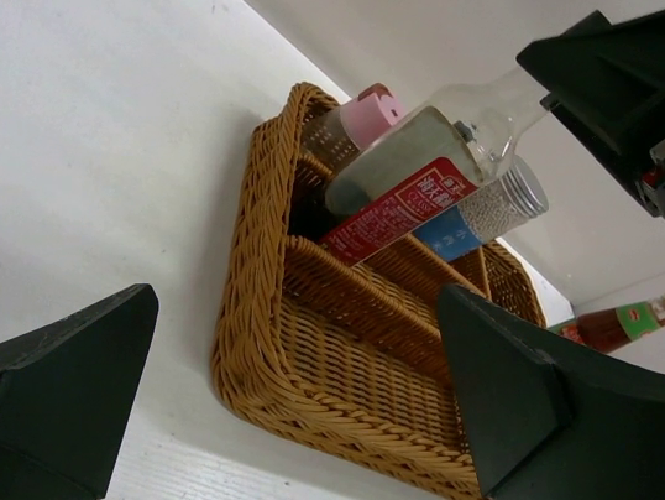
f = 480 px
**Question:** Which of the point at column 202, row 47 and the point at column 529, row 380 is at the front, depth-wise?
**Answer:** Should be the point at column 529, row 380.

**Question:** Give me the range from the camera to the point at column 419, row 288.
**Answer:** About 0.480 metres from the camera.

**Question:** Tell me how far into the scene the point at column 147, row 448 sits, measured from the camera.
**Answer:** It's 0.241 metres away.

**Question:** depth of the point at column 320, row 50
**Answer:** I'd say 0.620 metres.

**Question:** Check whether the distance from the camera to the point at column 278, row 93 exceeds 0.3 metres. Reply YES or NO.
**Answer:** YES

